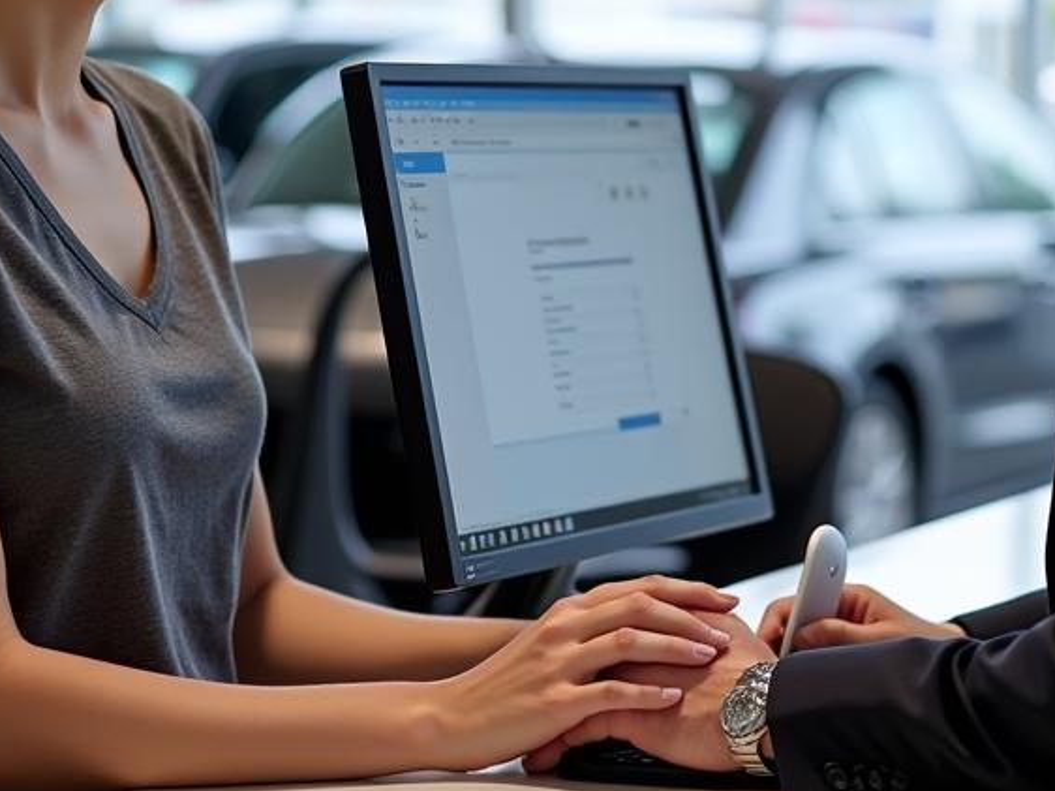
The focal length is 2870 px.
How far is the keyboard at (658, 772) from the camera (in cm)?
190.2
